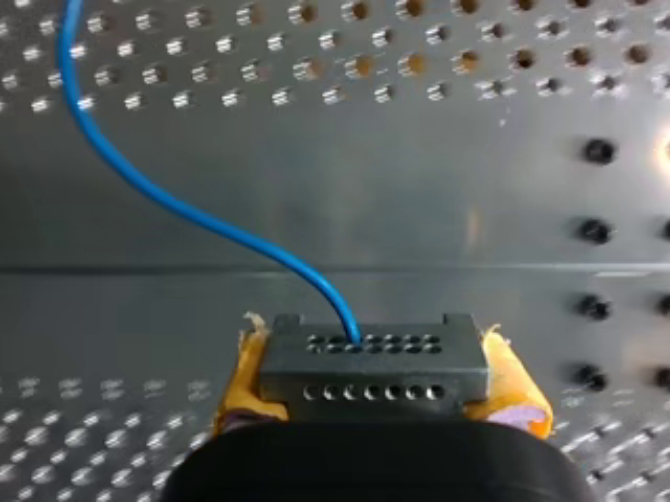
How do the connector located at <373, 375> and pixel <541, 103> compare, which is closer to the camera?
connector located at <373, 375>
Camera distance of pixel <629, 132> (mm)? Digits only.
229
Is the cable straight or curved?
curved
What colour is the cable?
The cable is blue.
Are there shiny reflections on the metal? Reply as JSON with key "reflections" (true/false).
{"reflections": true}
